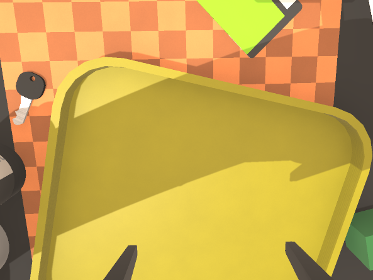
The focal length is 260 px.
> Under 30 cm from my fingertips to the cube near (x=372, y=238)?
yes
